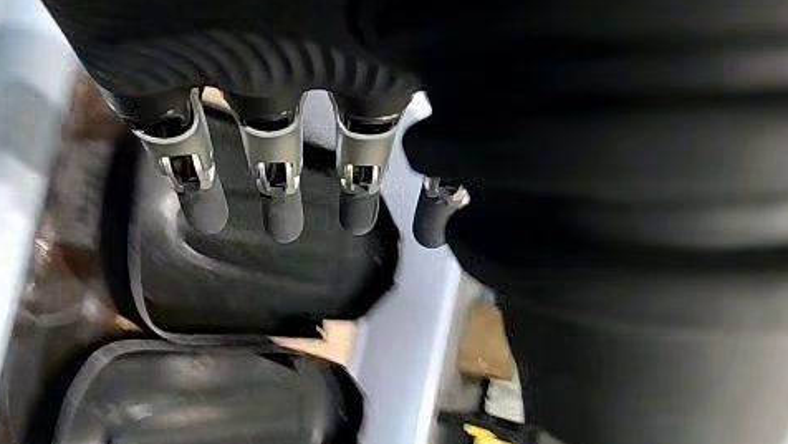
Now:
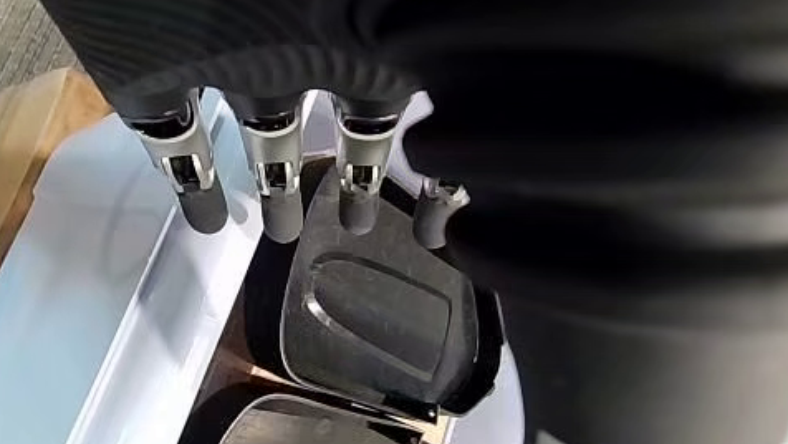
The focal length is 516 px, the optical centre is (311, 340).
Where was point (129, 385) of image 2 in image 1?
out of view
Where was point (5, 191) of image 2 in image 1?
out of view
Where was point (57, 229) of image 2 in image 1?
out of view
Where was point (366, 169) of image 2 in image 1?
on the gripper
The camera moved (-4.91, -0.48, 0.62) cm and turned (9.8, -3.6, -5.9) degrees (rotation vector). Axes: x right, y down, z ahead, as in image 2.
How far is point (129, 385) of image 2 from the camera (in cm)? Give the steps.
Same point in image 1: out of view, so can't triangulate
Depth ≈ 15.6 cm
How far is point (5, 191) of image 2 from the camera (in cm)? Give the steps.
Same point in image 1: out of view, so can't triangulate
Depth ≈ 40.5 cm
